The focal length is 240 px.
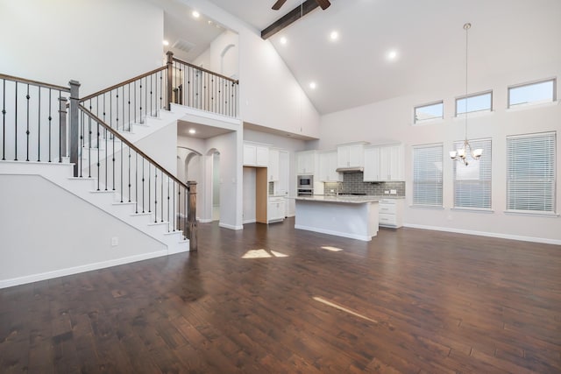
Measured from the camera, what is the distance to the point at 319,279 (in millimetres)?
3324

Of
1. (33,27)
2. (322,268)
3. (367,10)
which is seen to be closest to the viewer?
(322,268)

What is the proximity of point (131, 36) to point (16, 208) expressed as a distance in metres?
4.79

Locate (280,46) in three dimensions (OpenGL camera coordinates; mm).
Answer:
(-14, 4470, -7754)

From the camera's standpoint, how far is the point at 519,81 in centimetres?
579

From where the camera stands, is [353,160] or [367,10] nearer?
[367,10]

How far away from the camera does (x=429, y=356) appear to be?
1853 millimetres

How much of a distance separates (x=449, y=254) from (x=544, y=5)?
5195 millimetres

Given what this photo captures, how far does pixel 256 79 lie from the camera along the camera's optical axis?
7.39m

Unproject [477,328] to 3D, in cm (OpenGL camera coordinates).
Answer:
(181, -130, -223)

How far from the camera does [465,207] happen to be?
21.5 feet

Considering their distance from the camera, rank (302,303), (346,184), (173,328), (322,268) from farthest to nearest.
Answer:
1. (346,184)
2. (322,268)
3. (302,303)
4. (173,328)

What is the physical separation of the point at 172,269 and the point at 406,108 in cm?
770

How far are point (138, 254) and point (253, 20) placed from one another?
6794mm

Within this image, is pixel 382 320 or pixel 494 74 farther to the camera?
pixel 494 74

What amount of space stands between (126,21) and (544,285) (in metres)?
9.22

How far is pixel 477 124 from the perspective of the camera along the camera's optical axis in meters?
6.36

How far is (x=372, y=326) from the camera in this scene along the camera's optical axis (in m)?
2.25

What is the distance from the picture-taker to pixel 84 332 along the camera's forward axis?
6.98ft

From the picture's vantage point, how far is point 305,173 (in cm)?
950

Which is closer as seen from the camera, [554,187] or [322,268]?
[322,268]

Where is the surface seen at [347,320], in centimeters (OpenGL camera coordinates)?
(64, -128, -234)

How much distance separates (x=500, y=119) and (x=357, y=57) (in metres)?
3.98
